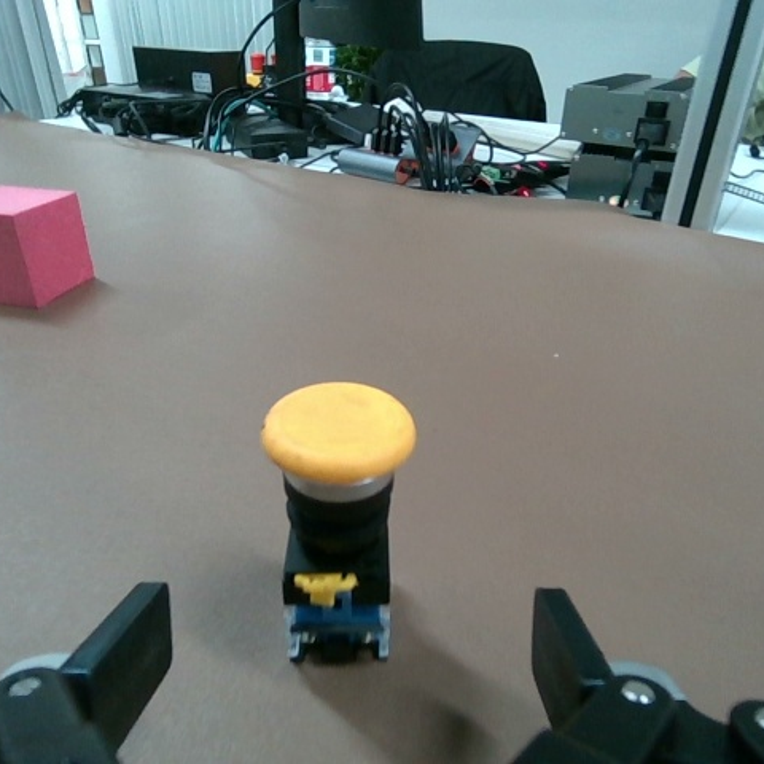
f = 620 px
The pink cube on the left side of the tool?
yep

How far forward along the tool axis does the pink cube sit relative to the gripper's fingertips in centimetres? Answer in a sentence.
Ignoring sideways offset, the pink cube is ahead of the fingertips along the gripper's pointing direction by 21.1 centimetres.

